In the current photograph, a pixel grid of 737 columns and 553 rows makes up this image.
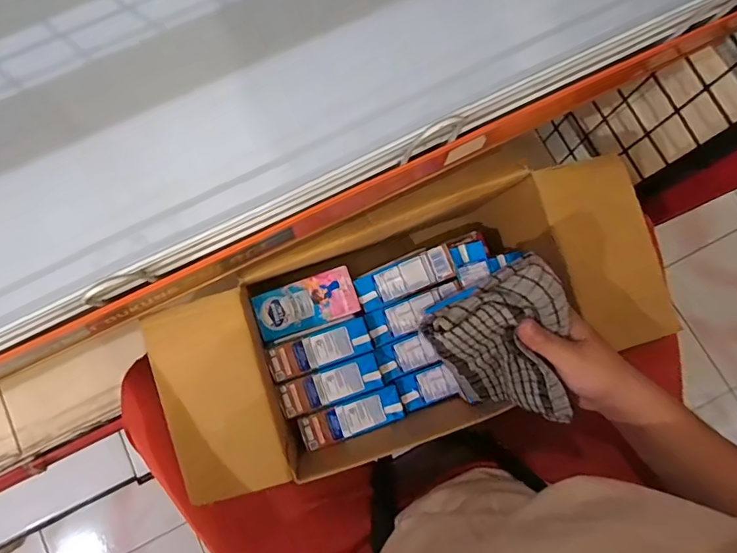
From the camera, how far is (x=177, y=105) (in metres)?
0.348

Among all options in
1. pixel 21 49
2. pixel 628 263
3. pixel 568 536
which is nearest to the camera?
pixel 568 536

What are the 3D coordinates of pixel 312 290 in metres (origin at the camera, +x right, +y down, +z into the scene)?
(-0.062, 0.015, 0.509)

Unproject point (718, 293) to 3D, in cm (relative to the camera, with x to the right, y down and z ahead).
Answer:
(79.2, 4.0, 116.7)

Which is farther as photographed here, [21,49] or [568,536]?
[21,49]

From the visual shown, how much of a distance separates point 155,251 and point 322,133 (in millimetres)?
156

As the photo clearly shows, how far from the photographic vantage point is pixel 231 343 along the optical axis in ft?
1.406

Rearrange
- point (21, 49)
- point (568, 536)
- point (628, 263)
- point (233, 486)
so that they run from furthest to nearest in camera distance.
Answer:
point (628, 263)
point (233, 486)
point (21, 49)
point (568, 536)

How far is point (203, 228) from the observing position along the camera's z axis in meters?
0.341

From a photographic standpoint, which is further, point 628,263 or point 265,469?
point 628,263

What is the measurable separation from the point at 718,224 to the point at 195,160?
4.144ft

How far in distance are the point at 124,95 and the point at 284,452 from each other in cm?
33.5

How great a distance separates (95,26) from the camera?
1.162 feet

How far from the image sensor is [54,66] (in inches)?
13.59

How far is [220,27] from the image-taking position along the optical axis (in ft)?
1.187

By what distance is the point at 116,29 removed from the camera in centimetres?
35.4

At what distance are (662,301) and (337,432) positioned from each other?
0.342m

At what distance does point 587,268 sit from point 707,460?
7.07 inches

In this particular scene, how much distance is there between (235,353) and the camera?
0.430 meters

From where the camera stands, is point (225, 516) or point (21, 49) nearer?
point (21, 49)

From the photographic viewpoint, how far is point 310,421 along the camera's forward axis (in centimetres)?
49.2

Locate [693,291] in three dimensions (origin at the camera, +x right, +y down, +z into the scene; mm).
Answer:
(742, 36, 1173)

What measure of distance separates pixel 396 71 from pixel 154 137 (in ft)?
0.632
